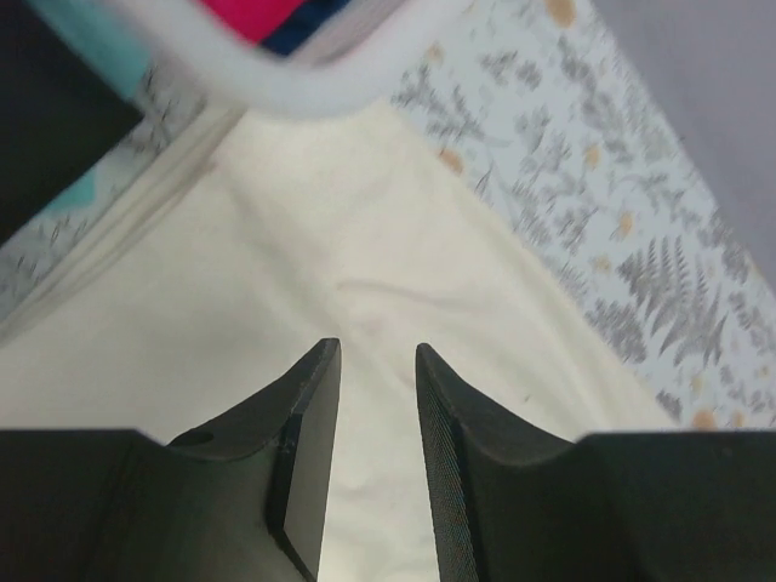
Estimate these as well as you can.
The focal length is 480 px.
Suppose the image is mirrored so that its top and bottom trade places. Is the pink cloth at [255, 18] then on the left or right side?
Left.
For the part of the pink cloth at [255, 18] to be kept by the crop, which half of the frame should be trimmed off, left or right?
Right.
